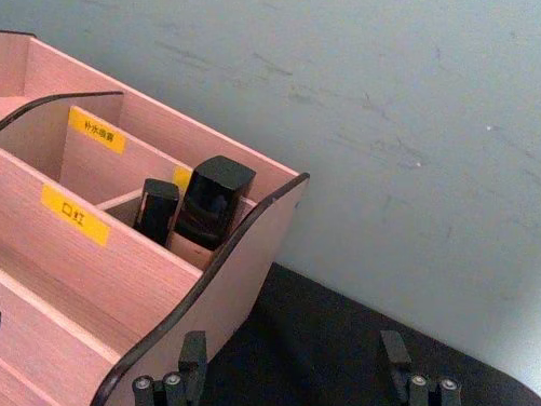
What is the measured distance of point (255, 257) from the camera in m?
0.27

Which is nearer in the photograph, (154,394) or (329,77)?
(154,394)

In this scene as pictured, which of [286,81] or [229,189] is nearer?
[229,189]

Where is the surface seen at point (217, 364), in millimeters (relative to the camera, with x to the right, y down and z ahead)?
(-37, 115, 300)

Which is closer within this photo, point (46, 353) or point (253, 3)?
point (46, 353)

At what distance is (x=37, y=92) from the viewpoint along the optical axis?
0.38 metres

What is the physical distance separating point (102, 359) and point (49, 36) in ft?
1.30

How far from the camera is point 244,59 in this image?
1.290ft

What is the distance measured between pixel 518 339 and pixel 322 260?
20.3cm

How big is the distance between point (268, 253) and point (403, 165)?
6.39 inches

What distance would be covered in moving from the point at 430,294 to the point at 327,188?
0.14m

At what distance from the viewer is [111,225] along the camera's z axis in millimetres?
228

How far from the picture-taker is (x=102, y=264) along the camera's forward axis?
0.24 metres

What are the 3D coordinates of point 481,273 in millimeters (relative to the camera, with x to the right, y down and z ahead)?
(197, 66, 393)

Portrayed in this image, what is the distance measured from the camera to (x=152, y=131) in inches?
13.30

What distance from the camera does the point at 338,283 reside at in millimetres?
443

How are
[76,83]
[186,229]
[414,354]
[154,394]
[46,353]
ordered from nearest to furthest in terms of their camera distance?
[154,394], [46,353], [186,229], [76,83], [414,354]

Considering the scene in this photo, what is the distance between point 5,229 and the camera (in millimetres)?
266

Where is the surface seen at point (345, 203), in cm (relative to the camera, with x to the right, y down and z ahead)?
(7.2, 0.1, 41.1)

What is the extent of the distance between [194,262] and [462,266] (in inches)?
10.78

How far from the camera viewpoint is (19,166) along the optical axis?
0.804 feet

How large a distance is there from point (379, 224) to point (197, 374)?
29.6 centimetres

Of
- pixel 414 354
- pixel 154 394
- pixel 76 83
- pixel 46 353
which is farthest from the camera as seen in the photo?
pixel 414 354
